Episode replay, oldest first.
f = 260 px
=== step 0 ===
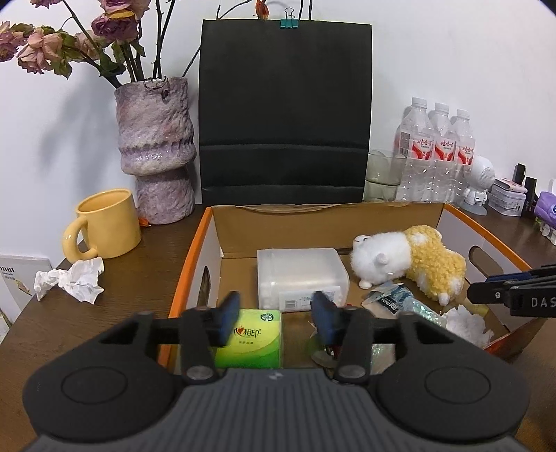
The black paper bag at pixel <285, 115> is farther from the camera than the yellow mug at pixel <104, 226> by 1.8 inches.
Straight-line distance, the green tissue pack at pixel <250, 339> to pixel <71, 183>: 23.2 inches.
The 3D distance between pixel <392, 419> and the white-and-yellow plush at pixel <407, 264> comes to 9.8 inches.
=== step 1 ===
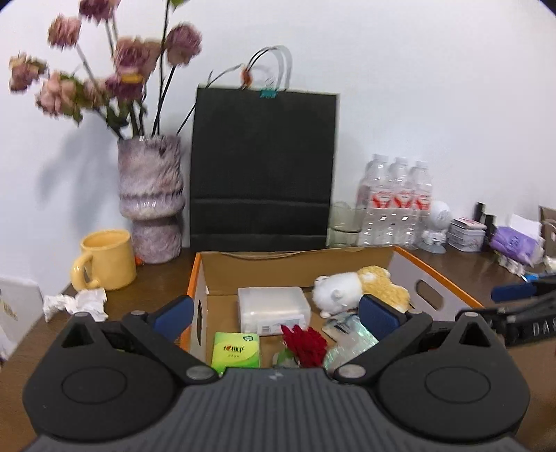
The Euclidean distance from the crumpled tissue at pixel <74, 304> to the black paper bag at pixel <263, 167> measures 15.0 inches.
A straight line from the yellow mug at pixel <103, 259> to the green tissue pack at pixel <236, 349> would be 10.3 inches long.
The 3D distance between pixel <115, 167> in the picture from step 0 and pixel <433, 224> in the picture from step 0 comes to 24.0 inches.
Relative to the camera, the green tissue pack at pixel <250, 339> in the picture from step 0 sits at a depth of 7.5 inches.
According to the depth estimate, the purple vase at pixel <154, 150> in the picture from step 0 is 13.7 inches from the camera.
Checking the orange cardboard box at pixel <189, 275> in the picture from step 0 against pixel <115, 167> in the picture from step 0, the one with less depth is the orange cardboard box at pixel <189, 275> in the picture from step 0.
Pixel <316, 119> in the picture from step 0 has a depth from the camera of 13.8 inches.
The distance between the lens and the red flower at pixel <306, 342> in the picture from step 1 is 9.1 inches.
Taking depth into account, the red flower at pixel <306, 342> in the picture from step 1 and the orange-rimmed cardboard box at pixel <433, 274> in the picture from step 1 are 9.0 inches apart.
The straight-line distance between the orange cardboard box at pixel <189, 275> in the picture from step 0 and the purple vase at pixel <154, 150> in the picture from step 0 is 10.0 inches.
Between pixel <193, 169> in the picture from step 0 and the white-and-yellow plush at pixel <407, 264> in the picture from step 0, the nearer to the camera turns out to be the white-and-yellow plush at pixel <407, 264> in the picture from step 0.
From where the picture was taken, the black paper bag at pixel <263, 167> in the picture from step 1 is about 17.3 inches away.
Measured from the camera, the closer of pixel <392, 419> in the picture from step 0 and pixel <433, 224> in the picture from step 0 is pixel <392, 419> in the picture from step 0.
